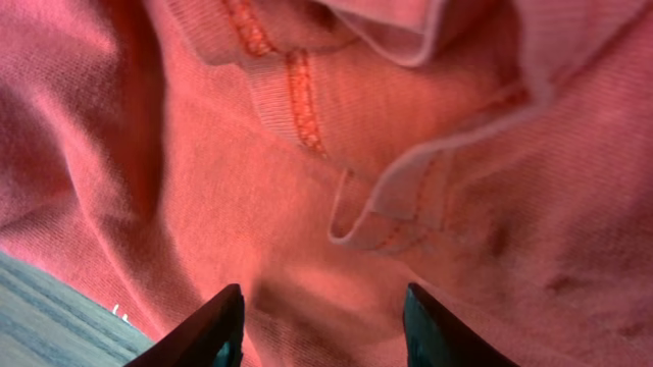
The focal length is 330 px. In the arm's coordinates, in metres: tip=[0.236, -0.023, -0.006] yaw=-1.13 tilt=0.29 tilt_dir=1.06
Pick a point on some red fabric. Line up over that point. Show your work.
Red fabric: pixel (345, 151)
Spot straight below the gripper: (328, 289)
Error right in the picture ~ 0.004 m
Error up in the picture ~ 0.042 m
Picture right, in the arm's axes = (cos(yaw), sin(yaw)) = (cos(-1.13), sin(-1.13)) = (0.427, -0.904)
Picture up, in the arm's axes = (-sin(yaw), cos(yaw)) = (0.904, 0.427)
Move = error right * picture right + error up * picture up = 0.004 * (0.427, -0.904) + 0.042 * (0.904, 0.427) = (0.040, 0.014) m
New position = tip + move = (0.236, -0.023) + (0.040, 0.014) = (0.276, -0.009) m
Length of the move = sqrt(0.040**2 + 0.014**2) = 0.042 m
Lined up before the move (within 0.02 m)? 0.042 >= 0.02, so no
